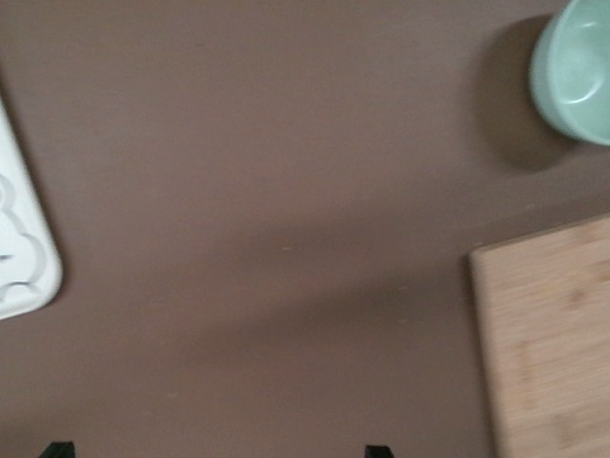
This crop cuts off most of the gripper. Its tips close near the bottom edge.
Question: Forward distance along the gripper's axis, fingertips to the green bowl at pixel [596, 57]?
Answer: About 24.3 cm along the axis.

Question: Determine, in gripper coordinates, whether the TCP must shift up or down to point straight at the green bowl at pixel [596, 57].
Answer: It's up in the gripper's frame.

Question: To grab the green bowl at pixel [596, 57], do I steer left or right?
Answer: That's right.

